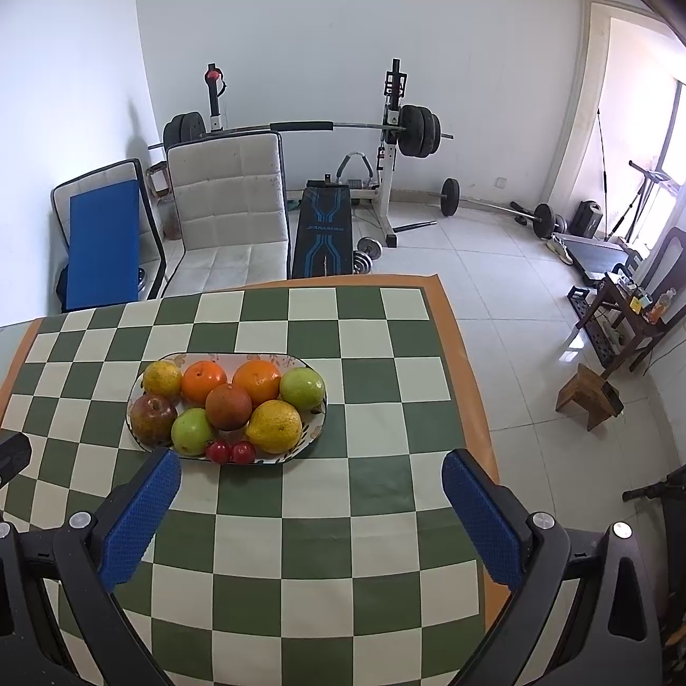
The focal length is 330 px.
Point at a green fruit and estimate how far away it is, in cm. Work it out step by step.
Pixel: (302, 387)
Edge pixels: (283, 374), (321, 400)
Size in pixels = √((321 - 283)² + (400 - 374)²) = 46 px
Real size ≈ 5.5 cm
Distance from the camera = focal length × real size / size in pixels = 330 × 5.5 / 46 = 39.5 cm
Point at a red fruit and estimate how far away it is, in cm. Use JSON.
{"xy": [243, 451], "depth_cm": 34.1}
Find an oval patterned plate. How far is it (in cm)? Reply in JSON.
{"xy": [228, 360], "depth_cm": 44.8}
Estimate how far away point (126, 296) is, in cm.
93.9
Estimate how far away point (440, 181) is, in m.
2.024
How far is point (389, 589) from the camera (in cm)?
29.1
